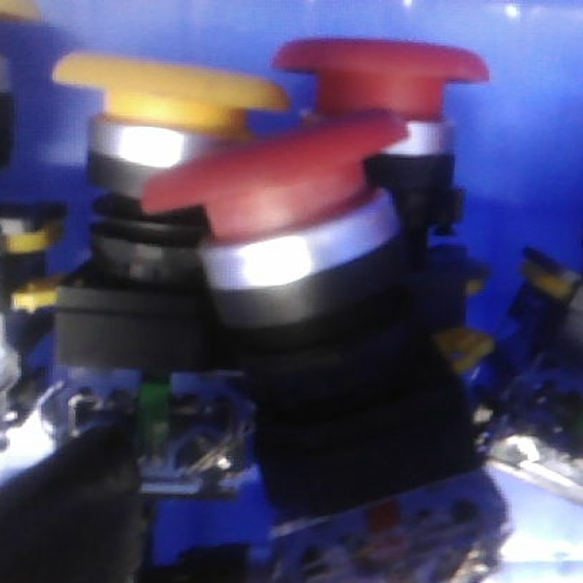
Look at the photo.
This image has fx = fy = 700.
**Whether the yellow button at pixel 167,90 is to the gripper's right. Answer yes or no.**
No.

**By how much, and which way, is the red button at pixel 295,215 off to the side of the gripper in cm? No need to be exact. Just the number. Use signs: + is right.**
-1

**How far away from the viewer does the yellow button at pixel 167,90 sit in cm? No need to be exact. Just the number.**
11

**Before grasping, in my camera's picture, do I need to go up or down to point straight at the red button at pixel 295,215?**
up

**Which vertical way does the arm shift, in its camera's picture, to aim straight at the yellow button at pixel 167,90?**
up

